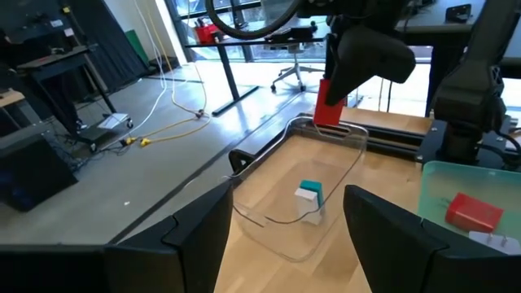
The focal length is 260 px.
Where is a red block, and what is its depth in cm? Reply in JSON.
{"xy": [475, 216], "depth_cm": 37.1}
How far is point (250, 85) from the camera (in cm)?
354.2
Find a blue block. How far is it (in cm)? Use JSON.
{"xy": [310, 185], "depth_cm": 43.9}
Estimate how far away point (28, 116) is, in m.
2.342
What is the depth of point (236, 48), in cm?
422.7
